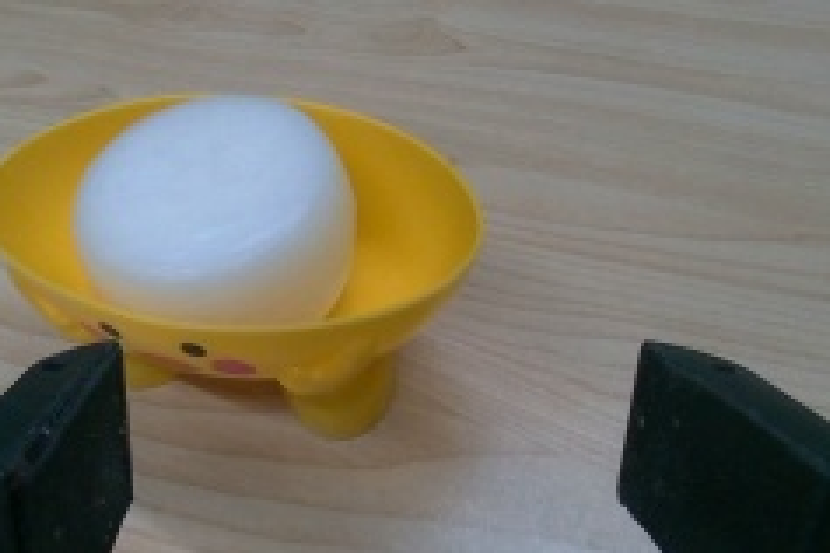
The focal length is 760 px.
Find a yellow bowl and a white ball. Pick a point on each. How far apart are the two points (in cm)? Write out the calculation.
Yellow bowl: at (327, 355), depth ≈ 16.1 cm
White ball: at (215, 211), depth ≈ 16.6 cm
Gap across the image ≈ 4.0 cm
Depth gap = 16.6 - 16.1 = 0.5 cm
Total distance = sqrt(gap across the image^2 + depth gap^2) = sqrt(4.0^2 + 0.5^2) = 4.0 cm
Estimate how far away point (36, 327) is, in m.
0.240
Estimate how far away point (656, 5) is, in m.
0.292
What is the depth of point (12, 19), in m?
0.354
